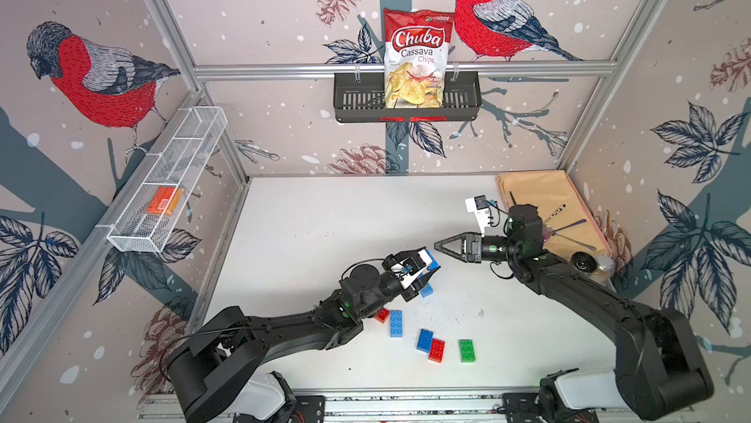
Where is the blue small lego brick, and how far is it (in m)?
(425, 337), 0.841 m
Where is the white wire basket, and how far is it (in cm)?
(143, 215), 71.9 cm
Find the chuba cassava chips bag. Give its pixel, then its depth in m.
(416, 42), 0.866 m
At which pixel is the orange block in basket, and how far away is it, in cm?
(164, 201), 72.2 cm
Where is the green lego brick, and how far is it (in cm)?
(467, 354), 81.5 cm
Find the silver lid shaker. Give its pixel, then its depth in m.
(605, 263), 0.868 m
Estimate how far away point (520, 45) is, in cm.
93.8
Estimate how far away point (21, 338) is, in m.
0.502
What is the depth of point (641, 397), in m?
0.437
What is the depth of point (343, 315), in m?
0.643
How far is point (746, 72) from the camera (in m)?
0.622
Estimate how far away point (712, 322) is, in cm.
70.1
